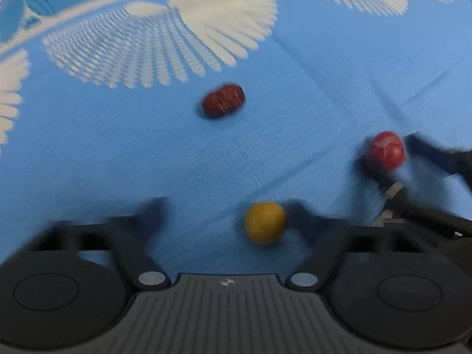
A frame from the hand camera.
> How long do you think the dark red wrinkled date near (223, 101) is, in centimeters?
Maybe 3.2 centimeters.
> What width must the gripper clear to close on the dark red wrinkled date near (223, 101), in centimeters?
2.0 centimeters, roughly.
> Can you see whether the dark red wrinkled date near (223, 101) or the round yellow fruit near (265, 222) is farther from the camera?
That would be the dark red wrinkled date.
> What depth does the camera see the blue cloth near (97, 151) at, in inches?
Around 6.7 inches.
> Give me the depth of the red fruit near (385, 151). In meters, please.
That's 0.165 meters.
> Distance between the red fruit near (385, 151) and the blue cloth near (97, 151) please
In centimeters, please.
21.0 centimeters
